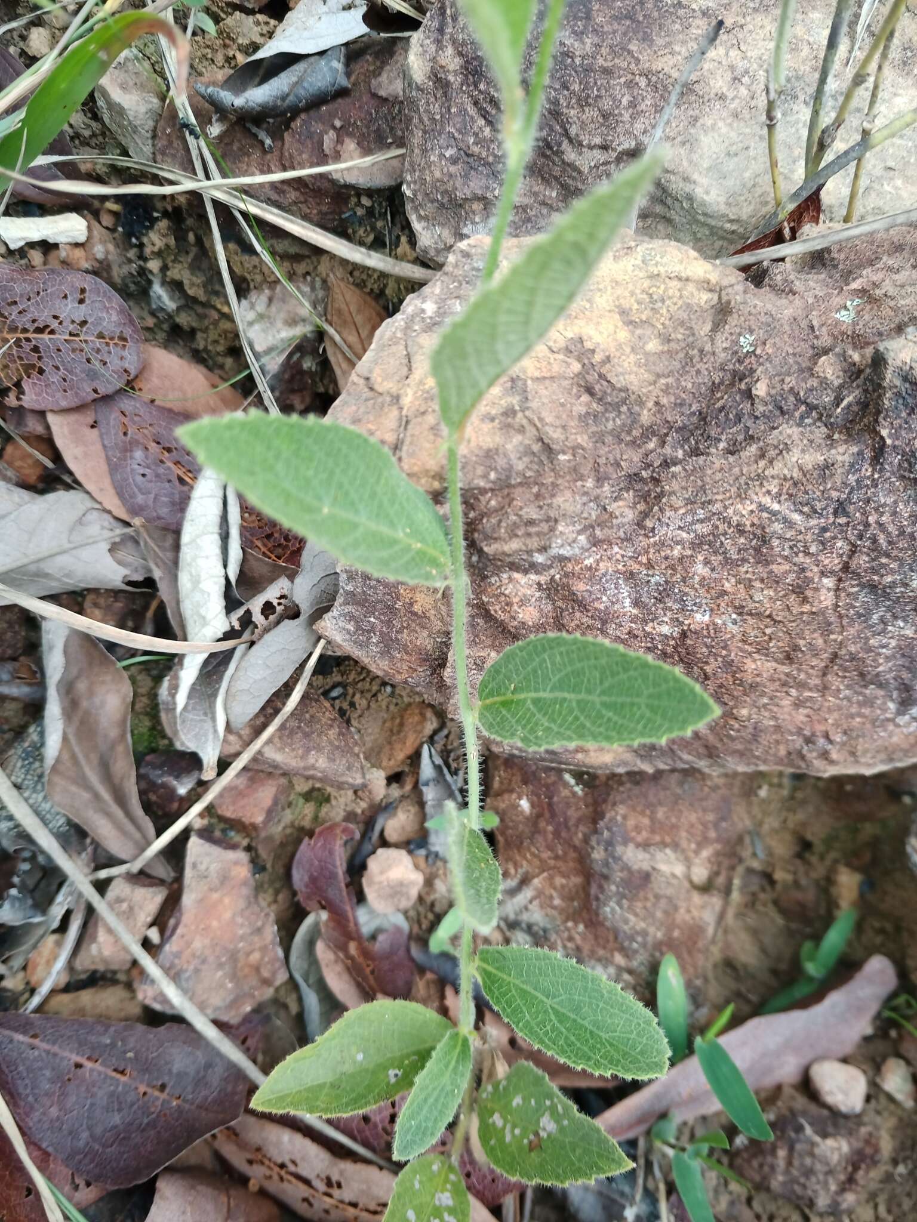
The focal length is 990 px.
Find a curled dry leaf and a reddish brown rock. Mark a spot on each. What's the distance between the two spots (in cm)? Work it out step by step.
Curled dry leaf: at (765, 1052), depth ≈ 27.5 cm
Reddish brown rock: at (220, 937), depth ≈ 25.5 cm
Difference in the image plane ≈ 15.1 cm
Depth difference = 27.5 - 25.5 = 2.0 cm
Distance = sqrt(difference in the image plane^2 + depth difference^2) = sqrt(15.1^2 + 2.0^2) = 15.2 cm
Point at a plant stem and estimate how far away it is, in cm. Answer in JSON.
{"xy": [868, 130], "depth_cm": 24.5}
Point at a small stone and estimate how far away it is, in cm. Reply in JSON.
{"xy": [132, 914], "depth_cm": 25.3}
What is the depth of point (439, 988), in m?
0.273
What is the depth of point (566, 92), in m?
0.261
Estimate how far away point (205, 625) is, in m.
0.256
